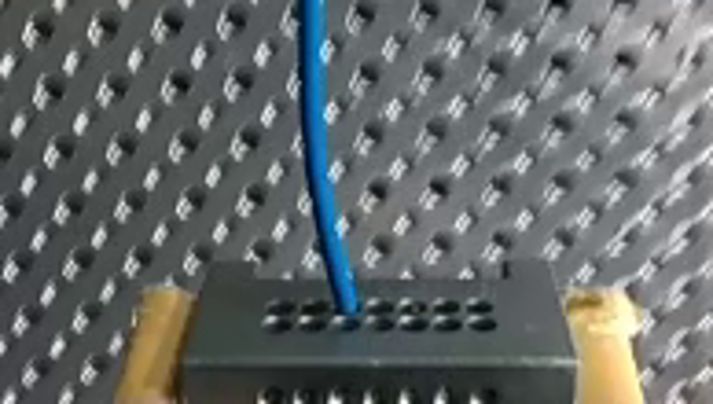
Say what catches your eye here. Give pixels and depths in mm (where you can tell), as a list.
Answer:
- blue cable (310,12)
- black connector (376,394): 114 mm

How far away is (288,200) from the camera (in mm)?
360

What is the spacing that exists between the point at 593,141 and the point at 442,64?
0.055 m

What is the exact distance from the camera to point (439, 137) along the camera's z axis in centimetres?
35.5

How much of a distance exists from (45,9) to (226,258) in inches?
3.86

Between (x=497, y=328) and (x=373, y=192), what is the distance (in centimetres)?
24.6

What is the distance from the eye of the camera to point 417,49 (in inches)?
13.45

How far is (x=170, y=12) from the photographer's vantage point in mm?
340

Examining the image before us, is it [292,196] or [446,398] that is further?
[292,196]

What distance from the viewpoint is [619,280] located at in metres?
0.368

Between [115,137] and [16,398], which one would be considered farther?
[16,398]

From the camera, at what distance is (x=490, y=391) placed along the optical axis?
0.374 feet

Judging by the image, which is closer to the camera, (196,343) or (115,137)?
(196,343)

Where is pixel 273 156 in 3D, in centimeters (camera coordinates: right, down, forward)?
(-2.7, -1.5, 35.5)

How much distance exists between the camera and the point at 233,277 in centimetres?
12.9

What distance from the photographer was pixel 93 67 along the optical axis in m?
0.346

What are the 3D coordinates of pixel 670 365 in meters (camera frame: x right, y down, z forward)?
(0.107, 0.056, 0.379)
